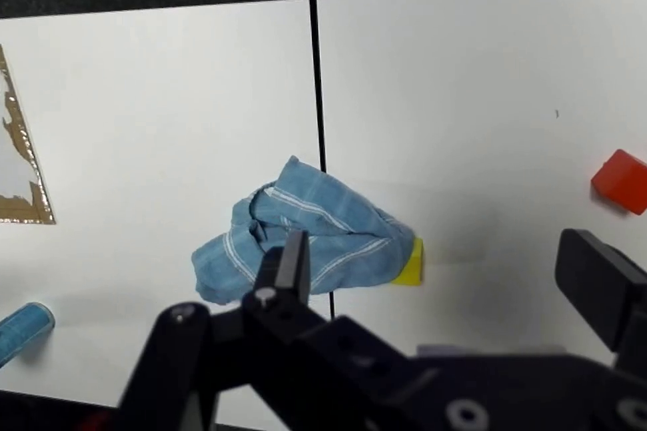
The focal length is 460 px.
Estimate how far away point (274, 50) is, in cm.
58.9
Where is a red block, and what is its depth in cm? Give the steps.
Location: (631, 182)
Edge pixels: (614, 206), (643, 162)
Apparent size = sqrt((643 - 614)**2 + (206 - 162)**2) = 53 px
Physical size ~ 5.8 cm
Distance = focal length * physical size / apparent size = 460 * 5.8 / 53 = 50.3 cm
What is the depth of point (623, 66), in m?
0.51
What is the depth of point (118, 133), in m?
0.68
